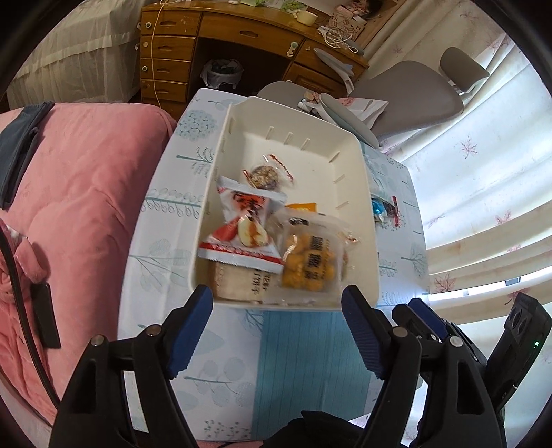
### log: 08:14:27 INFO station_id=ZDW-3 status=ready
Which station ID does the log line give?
The log line gives the station ID as ZDW-3.

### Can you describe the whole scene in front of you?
I'm looking down at a table with a leaf-patterned cover, where an open white bin holds several packaged items. A pink-covered surface is on the left, a wooden desk with drawers and a grey chair are at the top, and pale patterned curtains hang on the right. Black gripper parts show along the bottom edge.

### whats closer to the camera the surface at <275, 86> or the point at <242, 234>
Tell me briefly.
The point at <242, 234>, it seems.

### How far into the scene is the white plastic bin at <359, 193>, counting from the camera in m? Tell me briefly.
Roughly 0.346 m.

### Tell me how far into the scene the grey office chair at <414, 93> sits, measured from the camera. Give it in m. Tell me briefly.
That's 0.512 m.

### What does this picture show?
It shows an open white bin of packaged items on a leaf-patterned table cover, seen from above in a furnished room.

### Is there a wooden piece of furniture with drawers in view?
Yes, at the top.

